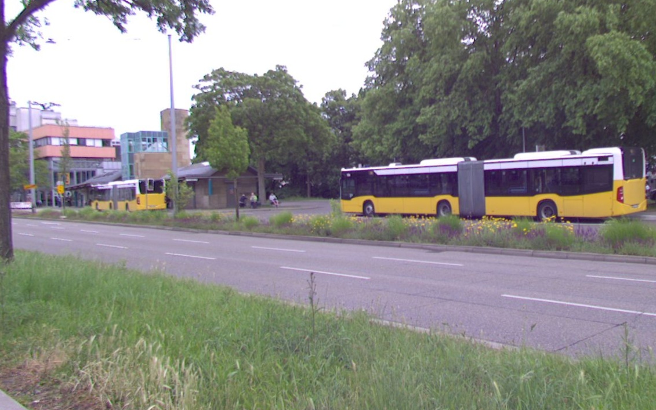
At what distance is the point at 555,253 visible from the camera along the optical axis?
1437 cm

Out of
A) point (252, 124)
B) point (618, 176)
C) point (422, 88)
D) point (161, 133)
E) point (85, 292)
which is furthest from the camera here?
point (161, 133)

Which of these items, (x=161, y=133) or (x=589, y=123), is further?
(x=161, y=133)

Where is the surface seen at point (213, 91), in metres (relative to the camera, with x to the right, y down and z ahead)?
(-10.13, -9.98, 53.74)

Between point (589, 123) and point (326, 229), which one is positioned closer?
point (326, 229)

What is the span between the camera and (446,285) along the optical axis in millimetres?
9940

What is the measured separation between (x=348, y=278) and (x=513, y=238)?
671 centimetres

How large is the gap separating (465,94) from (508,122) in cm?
289

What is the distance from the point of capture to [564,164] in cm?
2354

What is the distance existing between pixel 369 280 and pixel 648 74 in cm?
1890

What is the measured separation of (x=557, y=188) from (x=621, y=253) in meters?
11.8

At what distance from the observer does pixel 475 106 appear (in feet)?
103

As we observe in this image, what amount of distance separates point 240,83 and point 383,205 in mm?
23784

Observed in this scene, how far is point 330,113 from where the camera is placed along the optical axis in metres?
75.6

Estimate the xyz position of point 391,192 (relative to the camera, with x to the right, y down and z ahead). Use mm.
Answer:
(3906, -707, 34756)

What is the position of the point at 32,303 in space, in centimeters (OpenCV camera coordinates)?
(-326, 106, 695)

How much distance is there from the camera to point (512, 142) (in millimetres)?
31906

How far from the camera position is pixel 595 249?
14.3 meters

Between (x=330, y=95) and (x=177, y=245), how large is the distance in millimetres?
56746

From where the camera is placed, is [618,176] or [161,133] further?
[161,133]

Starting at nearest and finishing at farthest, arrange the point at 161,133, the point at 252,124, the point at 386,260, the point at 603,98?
1. the point at 386,260
2. the point at 603,98
3. the point at 252,124
4. the point at 161,133

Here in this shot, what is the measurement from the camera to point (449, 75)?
3152cm

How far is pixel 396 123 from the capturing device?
125 ft
